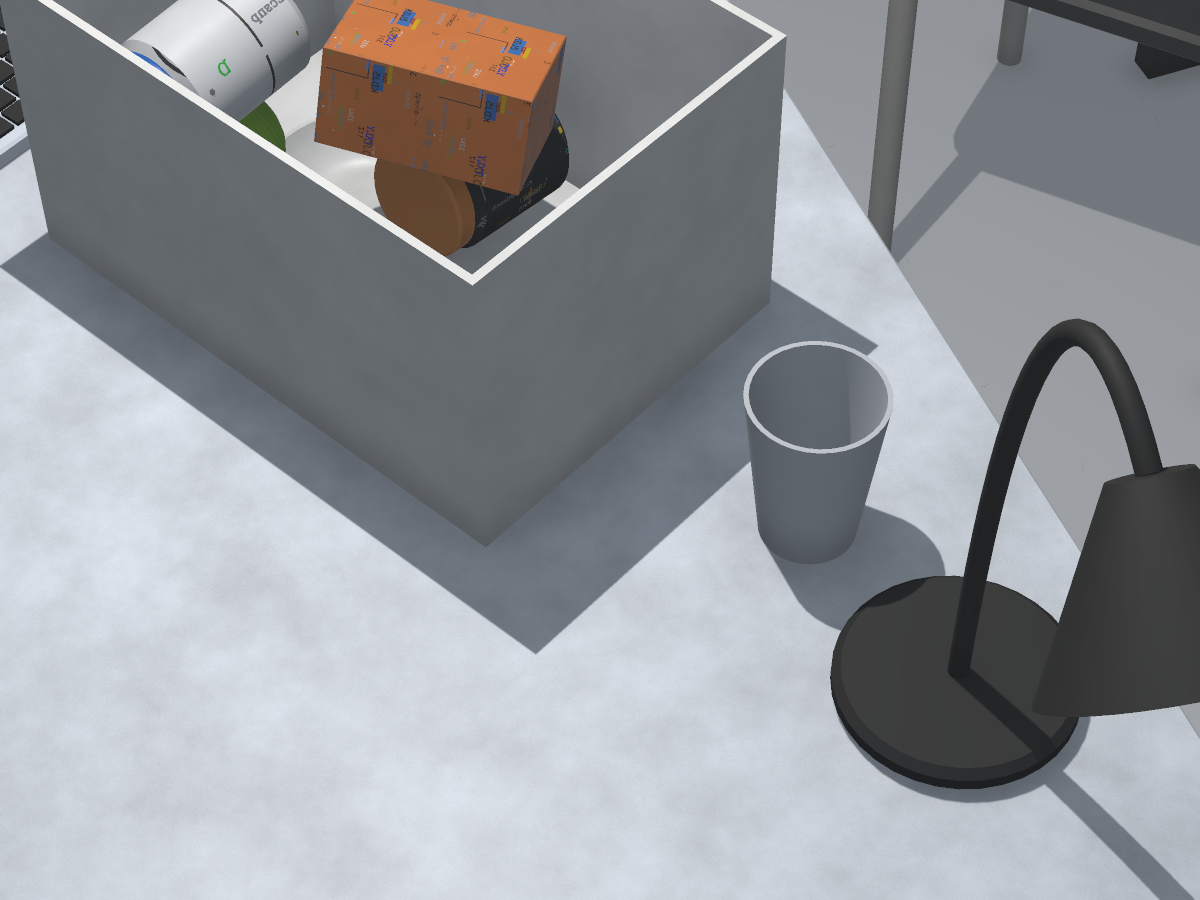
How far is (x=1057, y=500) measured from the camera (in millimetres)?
2853

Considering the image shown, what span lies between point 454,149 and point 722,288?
184 mm

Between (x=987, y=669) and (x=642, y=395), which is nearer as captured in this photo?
(x=987, y=669)

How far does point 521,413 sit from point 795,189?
33.2 cm

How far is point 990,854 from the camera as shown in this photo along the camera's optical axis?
1.523 m

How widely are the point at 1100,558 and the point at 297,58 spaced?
2.291ft

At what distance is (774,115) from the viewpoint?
5.435ft

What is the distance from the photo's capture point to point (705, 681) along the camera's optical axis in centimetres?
159.7

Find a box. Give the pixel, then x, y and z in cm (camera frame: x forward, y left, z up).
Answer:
[440,90], at (165.1, 9.2, 20.8)

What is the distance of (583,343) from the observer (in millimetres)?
1621

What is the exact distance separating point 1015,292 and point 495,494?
1504 millimetres

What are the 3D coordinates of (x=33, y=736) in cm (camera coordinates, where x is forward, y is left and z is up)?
(157.3, 31.2, -15.8)

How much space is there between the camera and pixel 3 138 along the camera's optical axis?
1861mm

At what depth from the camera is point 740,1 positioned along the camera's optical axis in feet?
10.963

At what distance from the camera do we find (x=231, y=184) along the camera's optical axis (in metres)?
1.609

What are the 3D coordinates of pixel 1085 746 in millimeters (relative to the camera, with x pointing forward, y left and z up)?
(1568, -266, -163)

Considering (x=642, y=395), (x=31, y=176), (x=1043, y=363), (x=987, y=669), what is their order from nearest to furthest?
(x=1043, y=363) → (x=987, y=669) → (x=642, y=395) → (x=31, y=176)

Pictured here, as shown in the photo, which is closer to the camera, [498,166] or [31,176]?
[498,166]
